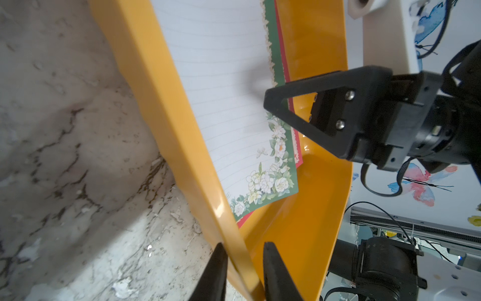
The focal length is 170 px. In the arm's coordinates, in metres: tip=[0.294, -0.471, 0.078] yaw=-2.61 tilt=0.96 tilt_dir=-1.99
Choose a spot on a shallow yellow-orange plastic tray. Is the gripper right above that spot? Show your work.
Shallow yellow-orange plastic tray: pixel (299, 222)
Where the gripper would land: (187, 224)
Offset right in the image ≈ 0.134 m
Offset up in the image ≈ -0.027 m
Image right, in the arm's axes = (cos(yaw), sin(yaw)) = (cos(-2.61), sin(-2.61)) = (-0.862, -0.507)
Image up, in the arm's axes = (-sin(yaw), cos(yaw)) = (0.507, -0.862)
Move = offset right · image right + offset up · image up = 0.134 · (-0.862, -0.507) + (-0.027) · (0.507, -0.862) = (-0.129, -0.045) m
Target = tip + move = (0.294, -0.471) + (-0.129, -0.045) = (0.165, -0.516) m
Length of the move = √((-0.129)² + (-0.045)²) = 0.137 m
Lined up (within 0.02 m)? 0.137 ≥ 0.02, so no
